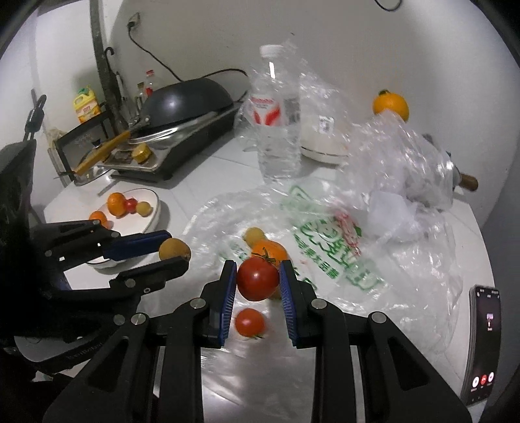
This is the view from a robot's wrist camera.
Prompt: If the image were wrongly displayed as its mirror image, which way would one look from the red tomato at pixel (257, 276) to find the yellow-green fruit at pixel (172, 247), right or left? Return JSON.
Response: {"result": "right"}

Prompt: To wedge a folded napkin into the gap between the red tomato at pixel (257, 276) and the orange fruit at pixel (116, 200), which side of the red tomato at pixel (257, 276) should it go against, from the camera's view: right or left? Return JSON.
Response: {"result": "left"}

